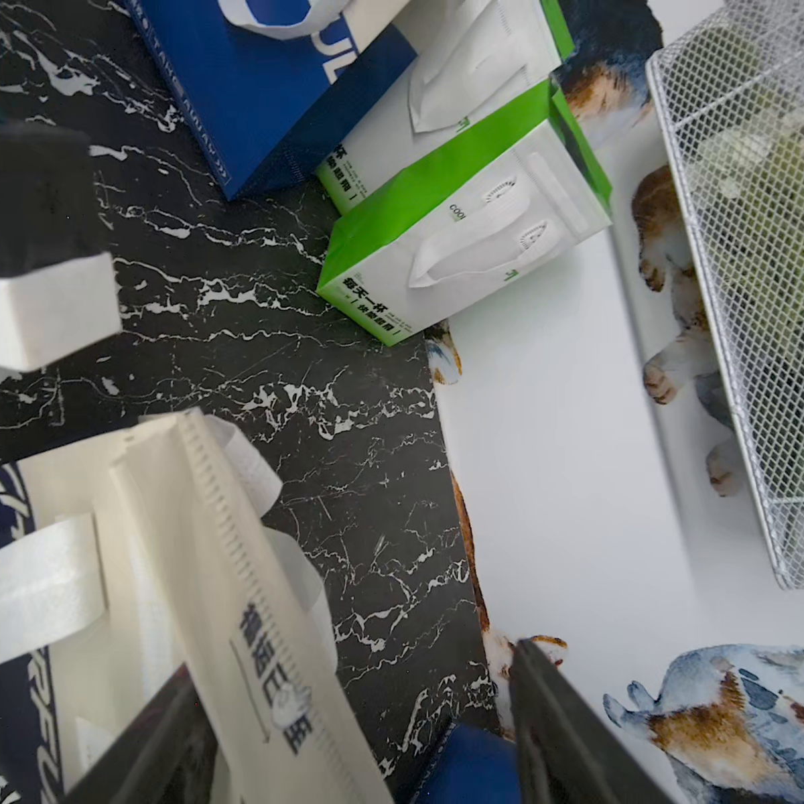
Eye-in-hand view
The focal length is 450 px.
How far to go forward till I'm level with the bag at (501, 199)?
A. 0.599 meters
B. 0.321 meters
B
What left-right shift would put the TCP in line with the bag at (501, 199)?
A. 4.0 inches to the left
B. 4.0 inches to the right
B
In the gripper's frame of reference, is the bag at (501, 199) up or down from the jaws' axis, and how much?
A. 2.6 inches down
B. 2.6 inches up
B
